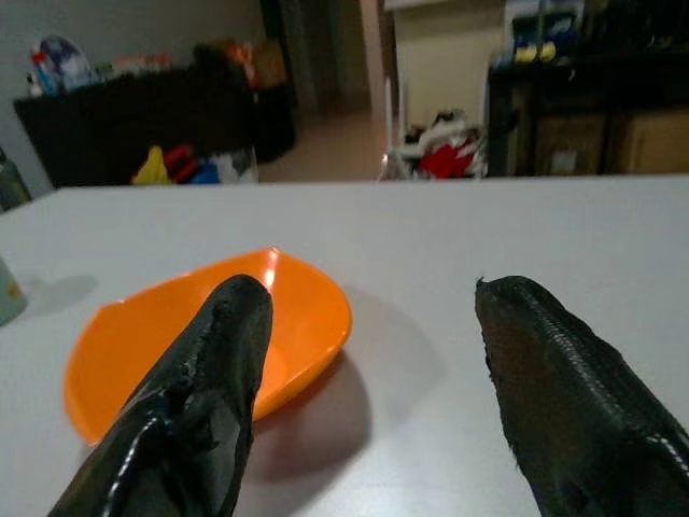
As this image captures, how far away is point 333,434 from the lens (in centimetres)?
26.4

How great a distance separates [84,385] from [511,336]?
28.2 cm

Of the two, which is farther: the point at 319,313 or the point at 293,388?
the point at 319,313

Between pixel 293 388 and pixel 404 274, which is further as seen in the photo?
pixel 404 274

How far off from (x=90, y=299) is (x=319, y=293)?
11.36 inches

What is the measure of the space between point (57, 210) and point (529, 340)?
0.97 m

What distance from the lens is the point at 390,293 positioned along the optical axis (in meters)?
0.39

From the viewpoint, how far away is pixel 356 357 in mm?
319

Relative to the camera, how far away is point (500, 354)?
0.299 ft

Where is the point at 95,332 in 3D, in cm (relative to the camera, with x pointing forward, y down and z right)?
(31.4, 5.5, -17.9)

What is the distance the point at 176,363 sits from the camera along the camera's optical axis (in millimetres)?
66

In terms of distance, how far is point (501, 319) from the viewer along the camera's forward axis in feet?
0.29

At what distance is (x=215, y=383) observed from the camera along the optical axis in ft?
0.22

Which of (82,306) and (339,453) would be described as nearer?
(339,453)

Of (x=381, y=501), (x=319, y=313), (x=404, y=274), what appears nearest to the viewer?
(x=381, y=501)

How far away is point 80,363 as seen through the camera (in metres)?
0.29

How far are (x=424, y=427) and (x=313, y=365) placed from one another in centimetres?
7.6

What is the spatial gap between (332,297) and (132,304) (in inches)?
6.15

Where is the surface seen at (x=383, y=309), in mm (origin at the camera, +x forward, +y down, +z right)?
(367, 45, 32)

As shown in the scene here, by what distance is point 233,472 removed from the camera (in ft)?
0.24

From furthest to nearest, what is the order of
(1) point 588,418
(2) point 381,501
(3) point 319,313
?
(3) point 319,313 → (2) point 381,501 → (1) point 588,418

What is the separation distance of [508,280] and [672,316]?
0.30 m

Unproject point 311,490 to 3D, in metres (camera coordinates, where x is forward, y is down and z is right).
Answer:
(0.234, 0.125, -0.018)
